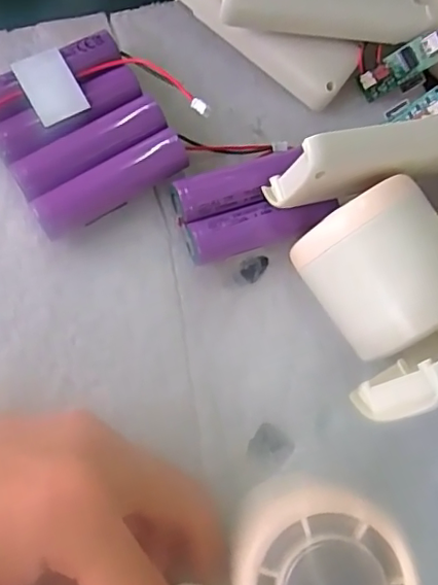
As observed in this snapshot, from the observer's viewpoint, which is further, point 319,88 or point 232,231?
point 319,88

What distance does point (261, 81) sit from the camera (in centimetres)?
27.0

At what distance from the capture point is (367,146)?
8.30 inches

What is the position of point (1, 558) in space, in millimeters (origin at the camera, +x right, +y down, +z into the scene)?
(-56, 68, 151)

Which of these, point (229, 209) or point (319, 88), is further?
point (319, 88)

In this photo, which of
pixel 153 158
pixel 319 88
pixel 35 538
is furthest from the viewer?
pixel 319 88

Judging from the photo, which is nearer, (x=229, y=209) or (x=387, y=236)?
(x=387, y=236)

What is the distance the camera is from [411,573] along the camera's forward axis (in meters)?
0.178

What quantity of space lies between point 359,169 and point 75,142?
0.114m

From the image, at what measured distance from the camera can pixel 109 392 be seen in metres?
0.233

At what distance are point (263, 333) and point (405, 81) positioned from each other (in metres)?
0.139

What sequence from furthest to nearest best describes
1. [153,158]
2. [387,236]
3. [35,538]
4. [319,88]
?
[319,88] > [153,158] > [387,236] > [35,538]

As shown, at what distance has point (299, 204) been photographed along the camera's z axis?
230 mm

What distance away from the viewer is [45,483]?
0.519 feet

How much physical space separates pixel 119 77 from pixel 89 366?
122 millimetres

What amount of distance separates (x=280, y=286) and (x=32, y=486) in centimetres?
13.4

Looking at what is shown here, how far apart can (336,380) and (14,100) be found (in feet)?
0.576

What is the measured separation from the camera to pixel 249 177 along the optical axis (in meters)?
0.239

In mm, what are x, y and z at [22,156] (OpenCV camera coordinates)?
(-80, -56, 235)

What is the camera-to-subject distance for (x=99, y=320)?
0.773 feet

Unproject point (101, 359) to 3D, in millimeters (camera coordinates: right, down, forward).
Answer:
(-47, 27, 234)

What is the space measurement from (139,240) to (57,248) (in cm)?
3.4

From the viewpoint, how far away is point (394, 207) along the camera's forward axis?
204 millimetres
